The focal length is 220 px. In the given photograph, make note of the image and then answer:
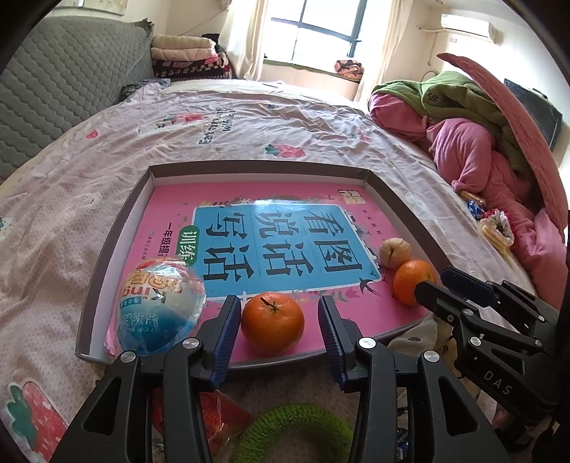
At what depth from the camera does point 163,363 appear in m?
0.07

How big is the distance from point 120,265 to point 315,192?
0.23 metres

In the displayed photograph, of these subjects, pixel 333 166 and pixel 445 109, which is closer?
pixel 333 166

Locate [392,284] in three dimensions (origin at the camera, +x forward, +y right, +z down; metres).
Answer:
(0.181, 0.102, 0.037)

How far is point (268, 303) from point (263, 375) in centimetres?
4.7

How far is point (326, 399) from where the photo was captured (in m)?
0.11

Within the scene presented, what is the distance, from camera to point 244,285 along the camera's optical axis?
162 millimetres

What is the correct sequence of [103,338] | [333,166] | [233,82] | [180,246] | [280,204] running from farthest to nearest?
[233,82] → [333,166] → [280,204] → [180,246] → [103,338]

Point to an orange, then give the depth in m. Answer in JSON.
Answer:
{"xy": [273, 322], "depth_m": 0.112}

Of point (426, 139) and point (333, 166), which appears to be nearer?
point (333, 166)

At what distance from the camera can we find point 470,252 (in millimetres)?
255

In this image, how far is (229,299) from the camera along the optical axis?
111mm

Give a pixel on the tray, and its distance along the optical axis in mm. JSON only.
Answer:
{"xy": [107, 256], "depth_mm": 131}

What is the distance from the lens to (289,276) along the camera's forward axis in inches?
6.85

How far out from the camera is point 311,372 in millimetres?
123

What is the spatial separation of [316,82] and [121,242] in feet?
9.68

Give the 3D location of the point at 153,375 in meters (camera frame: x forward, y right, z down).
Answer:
(0.059, -0.046, 0.047)

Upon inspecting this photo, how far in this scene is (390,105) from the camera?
0.69 meters

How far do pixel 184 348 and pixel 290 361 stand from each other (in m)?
0.05
